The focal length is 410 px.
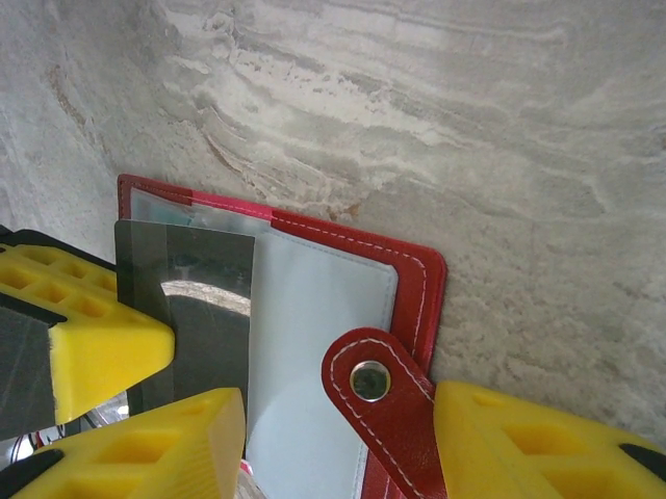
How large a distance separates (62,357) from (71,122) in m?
0.179

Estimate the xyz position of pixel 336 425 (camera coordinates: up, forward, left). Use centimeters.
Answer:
(-5.2, 11.9, -0.1)

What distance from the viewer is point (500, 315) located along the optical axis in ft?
0.284

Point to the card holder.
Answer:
[417,272]

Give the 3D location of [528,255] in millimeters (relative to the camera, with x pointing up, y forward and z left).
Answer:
(-1, 81, -39)

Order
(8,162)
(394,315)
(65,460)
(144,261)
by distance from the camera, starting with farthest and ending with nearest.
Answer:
(8,162), (144,261), (394,315), (65,460)

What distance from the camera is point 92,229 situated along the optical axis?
0.784ft

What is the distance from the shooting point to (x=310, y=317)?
0.397ft

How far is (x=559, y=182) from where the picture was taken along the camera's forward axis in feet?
0.250

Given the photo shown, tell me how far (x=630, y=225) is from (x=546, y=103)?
27 millimetres

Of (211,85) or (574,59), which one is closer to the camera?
(574,59)

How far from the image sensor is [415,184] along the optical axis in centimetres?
9.6

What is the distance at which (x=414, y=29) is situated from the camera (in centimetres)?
9.1

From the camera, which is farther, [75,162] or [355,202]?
[75,162]

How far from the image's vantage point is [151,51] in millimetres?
169

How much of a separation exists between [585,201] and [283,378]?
9.9cm

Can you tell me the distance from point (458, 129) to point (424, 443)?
7.3 cm

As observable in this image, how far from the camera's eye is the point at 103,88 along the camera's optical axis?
20.5 centimetres

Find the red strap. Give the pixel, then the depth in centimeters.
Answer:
[390, 416], 9.8 centimeters
